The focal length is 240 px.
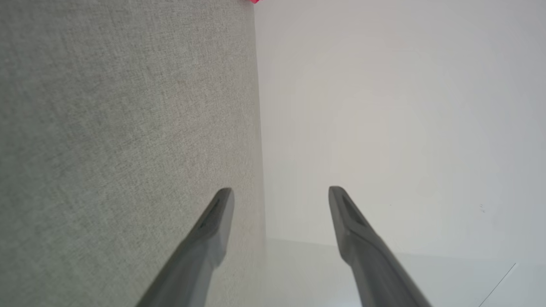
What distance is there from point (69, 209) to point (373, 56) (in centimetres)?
54.0

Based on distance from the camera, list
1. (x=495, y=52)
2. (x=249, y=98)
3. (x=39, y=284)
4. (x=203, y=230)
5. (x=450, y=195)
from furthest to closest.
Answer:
(x=450, y=195)
(x=495, y=52)
(x=249, y=98)
(x=39, y=284)
(x=203, y=230)

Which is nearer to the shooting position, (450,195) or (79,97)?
(79,97)

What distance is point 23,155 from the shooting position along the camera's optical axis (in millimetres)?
95

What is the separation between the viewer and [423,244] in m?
0.751

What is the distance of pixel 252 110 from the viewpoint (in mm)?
333

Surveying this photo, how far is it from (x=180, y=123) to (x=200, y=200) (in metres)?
0.070

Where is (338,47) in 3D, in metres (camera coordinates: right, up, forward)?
(0.139, 0.225, 0.499)

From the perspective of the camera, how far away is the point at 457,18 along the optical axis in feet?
1.385

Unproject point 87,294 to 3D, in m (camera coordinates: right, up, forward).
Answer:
(-0.096, -0.073, 0.124)

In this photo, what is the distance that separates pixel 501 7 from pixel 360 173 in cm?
45.3

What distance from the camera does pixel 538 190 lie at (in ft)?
1.846

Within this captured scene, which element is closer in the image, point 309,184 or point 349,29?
point 349,29

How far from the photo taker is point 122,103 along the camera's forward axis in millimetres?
134

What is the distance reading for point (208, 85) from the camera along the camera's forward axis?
8.38 inches

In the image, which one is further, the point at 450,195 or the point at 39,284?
the point at 450,195

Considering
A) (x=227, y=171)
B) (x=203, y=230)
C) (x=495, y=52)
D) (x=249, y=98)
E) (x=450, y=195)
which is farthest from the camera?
(x=450, y=195)

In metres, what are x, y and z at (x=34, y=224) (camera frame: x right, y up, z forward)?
(-0.100, -0.030, 0.100)

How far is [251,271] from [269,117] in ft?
1.240

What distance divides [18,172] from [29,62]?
0.043 metres

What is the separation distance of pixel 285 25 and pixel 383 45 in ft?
0.682

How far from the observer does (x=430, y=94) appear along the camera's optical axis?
509 mm

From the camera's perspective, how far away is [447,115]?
523mm
